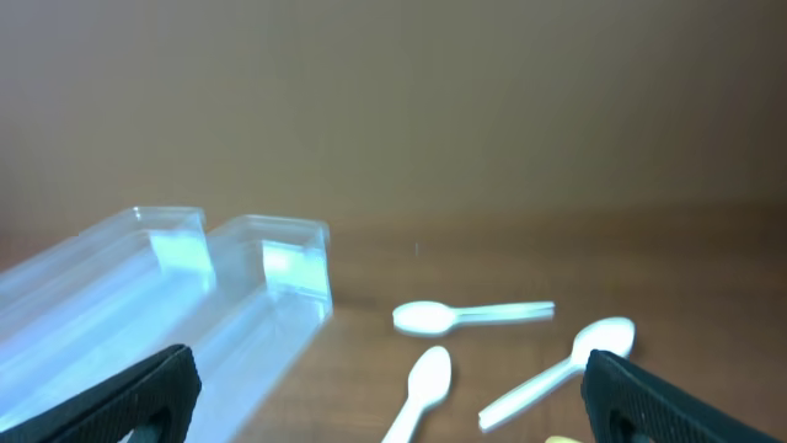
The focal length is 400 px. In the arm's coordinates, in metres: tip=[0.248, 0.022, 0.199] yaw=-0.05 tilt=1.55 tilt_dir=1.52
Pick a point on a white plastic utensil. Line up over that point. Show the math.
White plastic utensil: at (608, 334)
Where the gripper would land: below the image
Offset right in the image ~ 0.178 m
Offset up in the image ~ 0.211 m
Image right, in the arm's axes = (cos(yaw), sin(yaw)) = (cos(-0.05), sin(-0.05)) = (0.999, -0.050)
Image up, in the arm's axes = (-sin(yaw), cos(yaw)) = (0.050, 0.999)
Move = offset right * image right + offset up * image up = 0.178 * (0.999, -0.050) + 0.211 * (0.050, 0.999) = (0.188, 0.202) m
Target = tip + move = (0.248, 0.022) + (0.188, 0.202) = (0.436, 0.224) m
Distance to move = sqrt(0.188**2 + 0.202**2) = 0.276 m
Lined up before the move (within 0.02 m)? 0.276 >= 0.02, so no
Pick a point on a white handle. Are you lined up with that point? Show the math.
White handle: at (529, 393)
Where the gripper would land: below the image
Offset right in the image ~ 0.092 m
Offset up in the image ~ 0.162 m
Image right, in the arm's axes = (cos(yaw), sin(yaw)) = (cos(-0.05), sin(-0.05)) = (0.999, -0.050)
Image up, in the arm's axes = (-sin(yaw), cos(yaw)) = (0.050, 0.999)
Move = offset right * image right + offset up * image up = 0.092 * (0.999, -0.050) + 0.162 * (0.050, 0.999) = (0.100, 0.157) m
Target = tip + move = (0.248, 0.022) + (0.100, 0.157) = (0.348, 0.179) m
Distance to move = sqrt(0.100**2 + 0.157**2) = 0.186 m
Lined up (within 0.02 m)? 0.186 >= 0.02, so no
